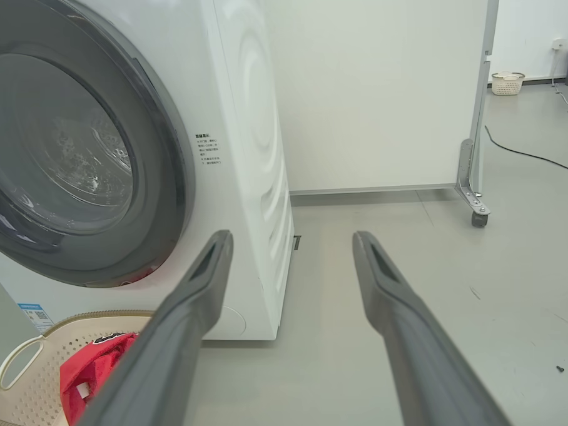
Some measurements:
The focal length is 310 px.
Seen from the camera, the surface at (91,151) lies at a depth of 50.0 cm.
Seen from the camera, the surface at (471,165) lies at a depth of 97.4 cm.
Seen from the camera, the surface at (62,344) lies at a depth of 57.2 cm.
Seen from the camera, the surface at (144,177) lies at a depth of 43.1 cm.
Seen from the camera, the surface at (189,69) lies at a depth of 39.3 cm.
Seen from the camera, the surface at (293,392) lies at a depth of 53.6 cm.
